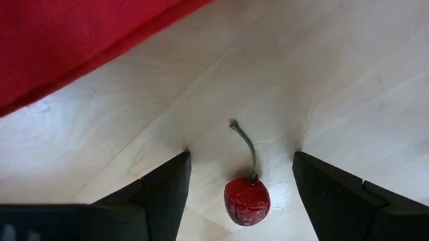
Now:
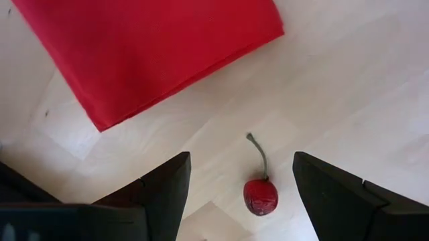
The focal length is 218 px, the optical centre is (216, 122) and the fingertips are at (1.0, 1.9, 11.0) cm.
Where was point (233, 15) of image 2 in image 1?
out of view
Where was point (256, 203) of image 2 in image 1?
[242, 214]
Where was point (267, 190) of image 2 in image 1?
[257, 195]
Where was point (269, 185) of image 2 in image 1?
[259, 186]
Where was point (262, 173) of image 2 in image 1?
[249, 171]
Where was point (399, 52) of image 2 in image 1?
out of view
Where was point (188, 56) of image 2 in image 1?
out of view
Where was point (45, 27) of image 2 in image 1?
out of view
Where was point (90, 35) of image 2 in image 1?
out of view
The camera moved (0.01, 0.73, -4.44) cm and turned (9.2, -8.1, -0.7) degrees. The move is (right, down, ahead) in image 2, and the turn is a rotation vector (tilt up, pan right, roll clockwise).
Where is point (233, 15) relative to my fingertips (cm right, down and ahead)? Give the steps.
In image 1: out of view, so can't triangulate
Depth ≈ 9.4 cm
Right of the camera = (x - centre x) · depth / focal length = (233 - 216) · 9.4 / 218 = 0.7 cm
Down from the camera = (y - centre y) · depth / focal length = (15 - 122) · 9.4 / 218 = -4.6 cm
Offset = (right, down, depth) - fingertips = (0.7, -4.6, 9.4) - (1.0, 1.9, 11.0) = (-0.3, -6.5, -1.6) cm
Between the fingers? no
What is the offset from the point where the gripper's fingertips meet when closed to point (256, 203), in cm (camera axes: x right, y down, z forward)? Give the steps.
In image 1: (242, 214)
Lens distortion: small
With the camera's turn undone = (242, 214) rotated by (-9.2, 8.1, 0.7) degrees = (276, 263)
Parallax in y = 263 - 203 = 60 px
Pixels from centre = 263 - 122 = 141 px
Depth = (focal length · move down - pixels from centre · move ahead) / parallax = (218 · 0.73 - 141 · (-4.44)) / 60 = (159.14 - (-626.04)) / 60 = 785.18 / 60 = 13.1 cm
Right of the camera = (x - centre x) · depth / focal length = (256 - 216) · 13.1 / 218 = 2.4 cm
Down from the camera = (y - centre y) · depth / focal length = (203 - 122) · 13.1 / 218 = 4.9 cm
Offset = (right, down, depth) - fingertips = (2.4, 4.9, 13.1) - (1.0, 1.9, 11.0) = (1.4, 3.0, 2.1) cm
Between the fingers? no
